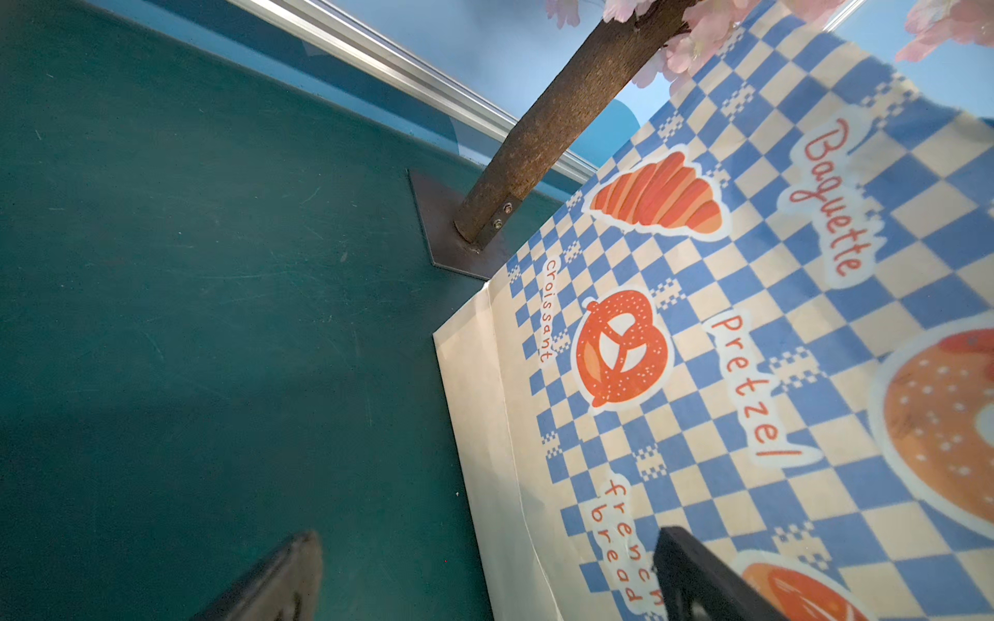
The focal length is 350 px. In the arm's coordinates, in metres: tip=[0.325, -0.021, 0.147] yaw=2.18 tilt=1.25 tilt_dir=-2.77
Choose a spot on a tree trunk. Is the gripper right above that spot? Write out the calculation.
Tree trunk: pixel (564, 106)
Going straight down, the gripper lands at: (337, 583)
Error right in the picture: about 0.061 m
Error up in the picture: about 0.321 m
Picture right, in the arm's axes = (cos(yaw), sin(yaw)) = (cos(2.18), sin(2.18)) = (-0.572, 0.820)
Picture up, in the arm's axes = (-sin(yaw), cos(yaw)) = (-0.820, -0.572)
Move = error right * picture right + error up * picture up = 0.061 * (-0.572, 0.820) + 0.321 * (-0.820, -0.572) = (-0.298, -0.134) m
New position = tip + move = (0.325, -0.021) + (-0.298, -0.134) = (0.027, -0.155) m
Distance to move = sqrt((-0.298)^2 + (-0.134)^2) = 0.327 m
Lined up (within 0.02 m)? 0.327 >= 0.02, so no
